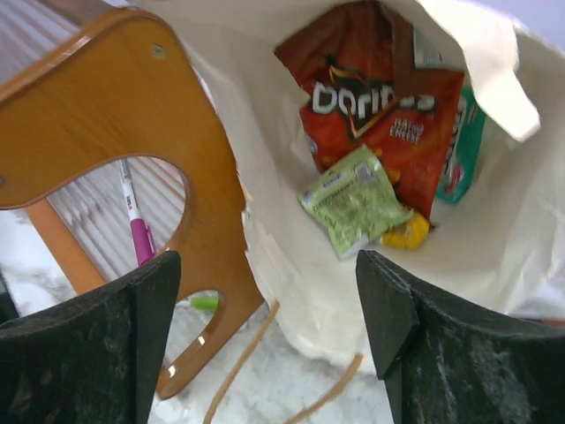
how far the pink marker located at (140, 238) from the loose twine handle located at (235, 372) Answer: Approx. 17.8 centimetres
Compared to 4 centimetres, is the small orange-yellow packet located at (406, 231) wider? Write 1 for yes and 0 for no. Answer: 0
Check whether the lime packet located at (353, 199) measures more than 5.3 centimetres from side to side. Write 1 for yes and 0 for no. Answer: 1
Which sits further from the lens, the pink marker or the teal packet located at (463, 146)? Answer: The teal packet
